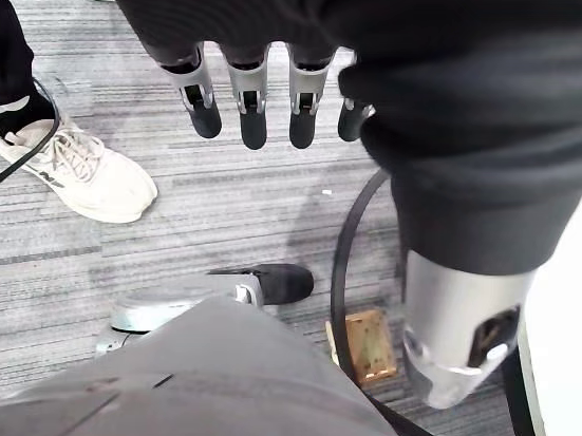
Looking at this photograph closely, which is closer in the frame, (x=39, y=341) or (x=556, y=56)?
(x=556, y=56)

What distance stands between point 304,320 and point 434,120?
0.58 meters

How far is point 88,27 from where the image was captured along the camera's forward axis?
62.2 cm

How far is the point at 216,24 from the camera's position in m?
0.08

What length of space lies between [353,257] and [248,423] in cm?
57.1

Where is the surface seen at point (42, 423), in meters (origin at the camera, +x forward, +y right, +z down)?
(0.085, -0.068, 0.056)

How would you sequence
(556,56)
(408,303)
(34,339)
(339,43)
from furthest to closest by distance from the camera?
(34,339) → (408,303) → (339,43) → (556,56)

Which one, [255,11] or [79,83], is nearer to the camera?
[255,11]

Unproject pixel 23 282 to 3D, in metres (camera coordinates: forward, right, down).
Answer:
(0.518, -0.439, 0.106)

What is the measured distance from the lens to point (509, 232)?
6.3 cm

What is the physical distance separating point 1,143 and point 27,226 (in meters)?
0.14

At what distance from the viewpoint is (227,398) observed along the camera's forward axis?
10.1cm

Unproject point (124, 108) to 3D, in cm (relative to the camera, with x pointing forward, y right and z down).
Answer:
(60.5, -31.6, -20.8)

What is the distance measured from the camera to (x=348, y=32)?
0.06 m

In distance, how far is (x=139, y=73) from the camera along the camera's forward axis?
0.63 m

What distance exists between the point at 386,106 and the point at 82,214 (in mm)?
620

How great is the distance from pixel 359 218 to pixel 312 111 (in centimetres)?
49.2

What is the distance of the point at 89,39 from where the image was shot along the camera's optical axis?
61.8 centimetres

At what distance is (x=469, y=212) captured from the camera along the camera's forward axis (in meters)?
0.06

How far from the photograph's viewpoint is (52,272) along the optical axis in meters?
0.53

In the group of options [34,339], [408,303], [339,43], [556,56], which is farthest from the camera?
[34,339]

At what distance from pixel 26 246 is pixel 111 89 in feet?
1.05

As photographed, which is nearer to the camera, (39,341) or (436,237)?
(436,237)
